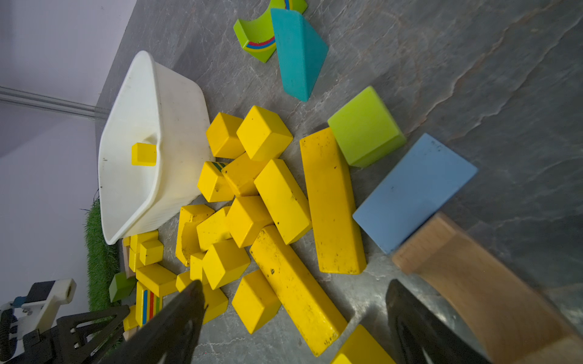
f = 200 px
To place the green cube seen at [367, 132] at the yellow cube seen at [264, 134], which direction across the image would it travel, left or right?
left
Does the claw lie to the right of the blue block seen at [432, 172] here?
no
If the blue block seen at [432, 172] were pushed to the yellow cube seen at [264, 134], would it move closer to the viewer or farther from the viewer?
farther
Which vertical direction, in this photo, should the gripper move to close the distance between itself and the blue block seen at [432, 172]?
up
